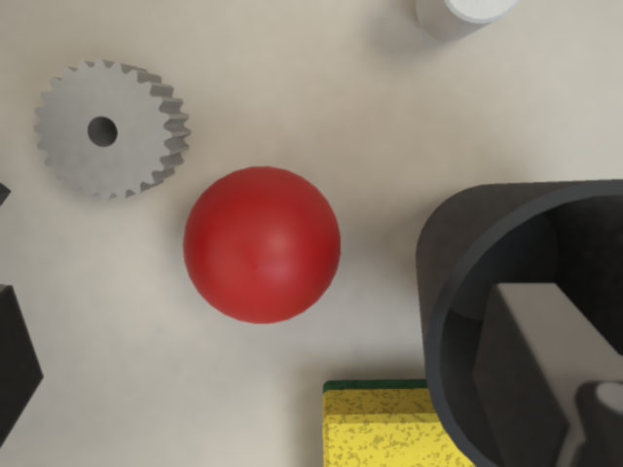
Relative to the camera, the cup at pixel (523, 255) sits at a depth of 7.0 in.
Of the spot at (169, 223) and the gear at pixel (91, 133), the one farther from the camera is the spot at (169, 223).
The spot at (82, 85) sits 5.9 in from the camera.
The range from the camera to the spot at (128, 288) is 7.4 in.
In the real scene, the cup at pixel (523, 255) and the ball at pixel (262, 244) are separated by 3.7 in, point to point.
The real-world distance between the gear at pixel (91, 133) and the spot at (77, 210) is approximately 1.5 in.
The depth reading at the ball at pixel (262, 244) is 5.3 in.
